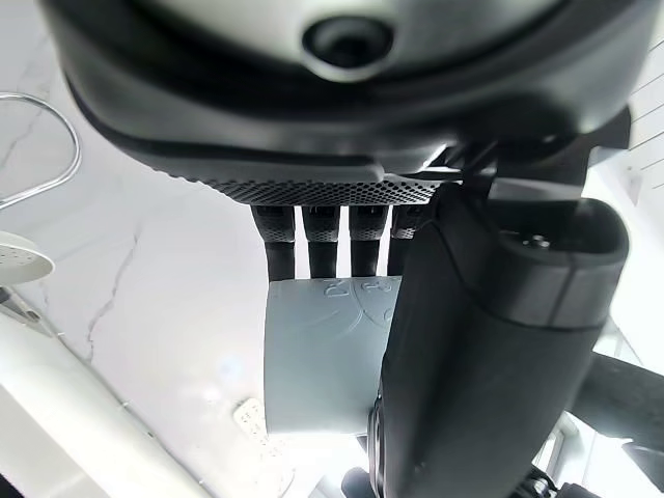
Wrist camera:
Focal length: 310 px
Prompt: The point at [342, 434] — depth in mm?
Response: ~103 mm

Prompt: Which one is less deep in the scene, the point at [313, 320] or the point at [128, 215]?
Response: the point at [313, 320]

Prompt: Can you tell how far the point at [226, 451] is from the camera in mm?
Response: ~723 mm

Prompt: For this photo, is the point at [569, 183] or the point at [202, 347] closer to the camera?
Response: the point at [569, 183]

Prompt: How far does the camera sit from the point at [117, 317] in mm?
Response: ~695 mm

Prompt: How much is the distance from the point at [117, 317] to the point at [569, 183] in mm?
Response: ~853 mm

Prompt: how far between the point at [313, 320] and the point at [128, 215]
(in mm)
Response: ~837 mm

